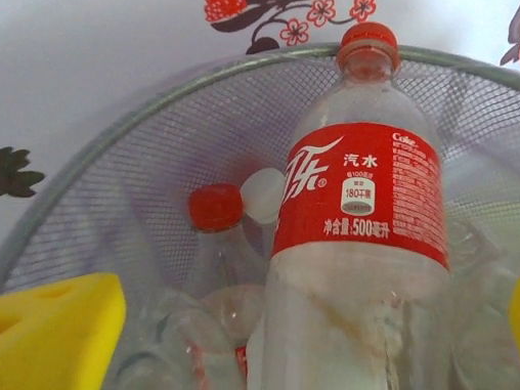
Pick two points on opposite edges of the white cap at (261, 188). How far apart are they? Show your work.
True span ≈ 3.4 cm
Edges: (255, 223), (266, 168)
Apparent span = √((266 - 255)² + (223 - 168)²) = 56 px
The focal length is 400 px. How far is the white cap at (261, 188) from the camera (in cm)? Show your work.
Depth = focal length × true span / apparent span = 400 × 3.4 / 56 = 24.3 cm
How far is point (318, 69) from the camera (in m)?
0.233
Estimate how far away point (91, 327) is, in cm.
8.2
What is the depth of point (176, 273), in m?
0.238
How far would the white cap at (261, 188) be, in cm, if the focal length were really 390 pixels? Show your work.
Depth = focal length × true span / apparent span = 390 × 3.4 / 56 = 23.7 cm
